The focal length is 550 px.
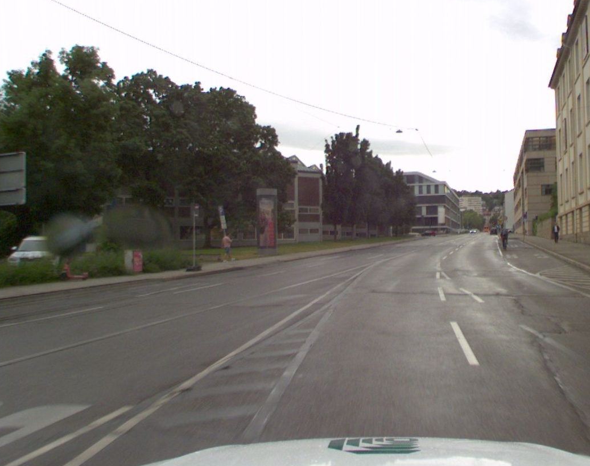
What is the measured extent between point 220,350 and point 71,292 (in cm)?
1205

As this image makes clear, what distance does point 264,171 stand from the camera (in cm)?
5468

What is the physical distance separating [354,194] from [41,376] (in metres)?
73.3

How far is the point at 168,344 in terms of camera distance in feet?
27.0

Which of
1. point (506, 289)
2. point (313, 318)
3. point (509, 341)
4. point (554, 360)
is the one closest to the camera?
point (554, 360)

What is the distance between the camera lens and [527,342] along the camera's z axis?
710 cm

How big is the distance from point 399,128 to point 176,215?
105ft

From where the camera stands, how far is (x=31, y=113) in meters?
30.4

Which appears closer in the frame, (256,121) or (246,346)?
(246,346)

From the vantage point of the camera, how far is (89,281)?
20888mm

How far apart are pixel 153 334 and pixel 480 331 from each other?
5.27 m

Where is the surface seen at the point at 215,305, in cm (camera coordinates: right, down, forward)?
(-172, 166, 1316)

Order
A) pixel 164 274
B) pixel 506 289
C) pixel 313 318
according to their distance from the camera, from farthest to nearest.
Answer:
1. pixel 164 274
2. pixel 506 289
3. pixel 313 318

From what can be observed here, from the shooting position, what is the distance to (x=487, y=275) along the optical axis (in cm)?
1784

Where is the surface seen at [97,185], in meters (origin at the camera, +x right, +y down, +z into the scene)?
(-11.35, -2.81, 34.51)

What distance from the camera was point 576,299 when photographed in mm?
11014

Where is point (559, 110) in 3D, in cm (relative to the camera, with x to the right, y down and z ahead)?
(2858, -1291, 5574)

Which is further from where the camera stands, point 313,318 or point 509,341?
point 313,318

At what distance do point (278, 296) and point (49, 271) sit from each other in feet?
35.6

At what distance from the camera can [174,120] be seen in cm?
5114

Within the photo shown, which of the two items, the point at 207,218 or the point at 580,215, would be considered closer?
the point at 580,215

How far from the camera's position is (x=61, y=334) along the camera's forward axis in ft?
33.1

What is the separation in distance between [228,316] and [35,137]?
23748 millimetres
